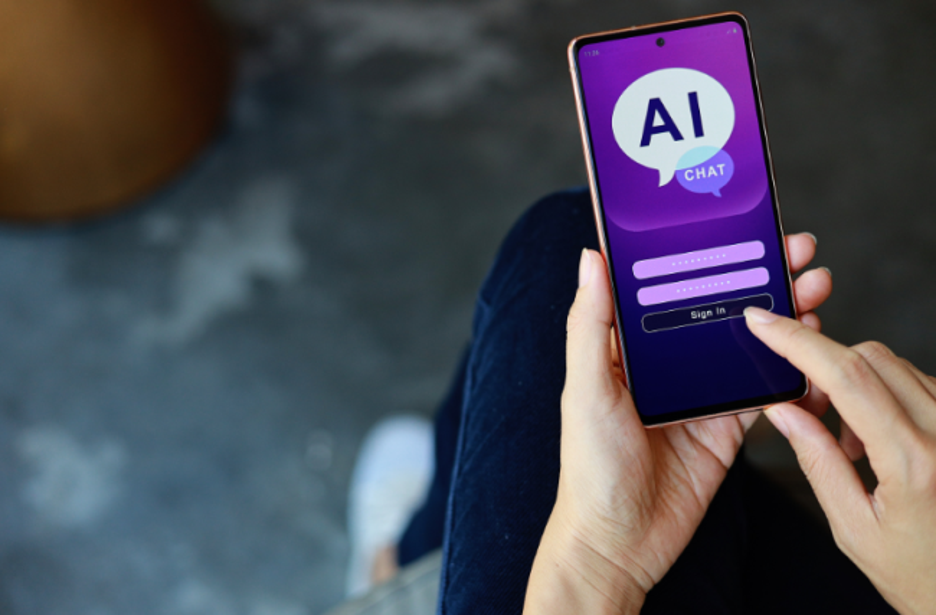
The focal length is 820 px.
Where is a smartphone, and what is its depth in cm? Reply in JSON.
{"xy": [684, 215], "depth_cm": 32.2}
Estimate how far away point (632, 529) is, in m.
0.31
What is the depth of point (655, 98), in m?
0.32
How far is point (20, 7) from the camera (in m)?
0.46
